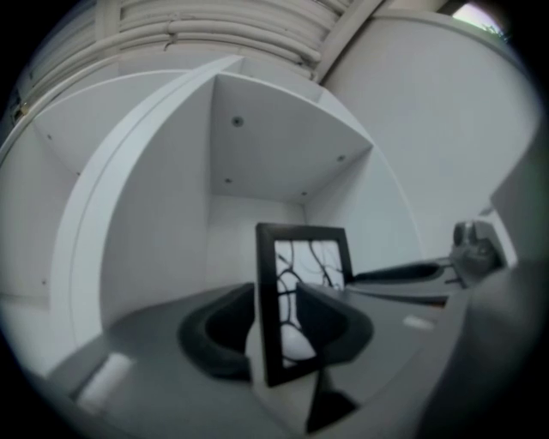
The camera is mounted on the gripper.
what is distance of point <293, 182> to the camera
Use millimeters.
Looking through the camera, point <293, 182> is about 272 mm away.
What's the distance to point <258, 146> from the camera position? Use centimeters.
In camera coordinates, point <258, 146> has a depth of 18.1 cm.
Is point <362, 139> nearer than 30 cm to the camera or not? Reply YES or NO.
YES
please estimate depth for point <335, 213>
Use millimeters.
The depth of point <335, 213> is 261 mm.
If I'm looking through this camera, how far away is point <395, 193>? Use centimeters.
The distance from the camera to point <395, 193> is 15.0 cm.
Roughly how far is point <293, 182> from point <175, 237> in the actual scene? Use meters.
The distance from point <293, 182> to point <175, 237> is 0.240 m.
